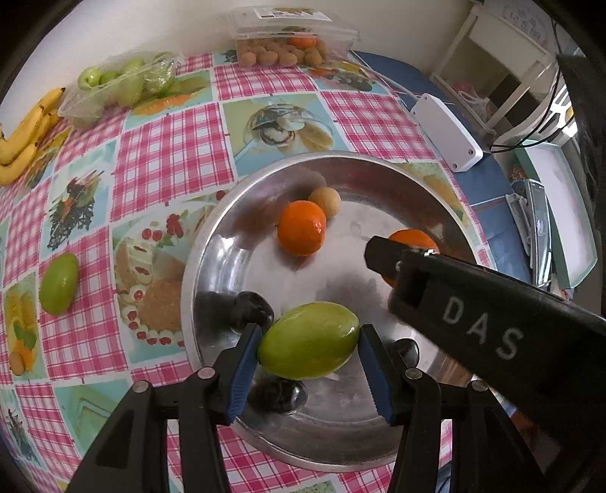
Q1. Please compute the straight-line distance between the bowl at (212,266) and the green fruit at (309,341). In m, please. Leave out the unit.
A1. 0.078

Q2. Could you work out the distance between the spot at pixel (270,241) and the spot at pixel (260,283) in m? Leave out the unit.
A2. 0.032

Q3. How much distance lies between the spot at pixel (361,149) and the spot at pixel (223,166), point to point in m? Leave out the unit.
A3. 0.139

Q4. Which one is closer up, the bowl at (212,266) or the green fruit at (309,341)?
A4. green fruit

Q5. Please report the distance between the lens and the spot at pixel (270,241). In m, please. Leave out the unit.
A5. 0.168

Q6. So is the spot at pixel (201,248) further from the camera than 0.3 meters, would you say? (Y/N)
A6. N

Q7. I need to know which of the spot at pixel (228,333) and the spot at pixel (361,149) is farther from the camera.
A7. spot at pixel (361,149)

Q8. The spot at pixel (260,283) — depth in m? Leave out the unit.
A8. 0.160

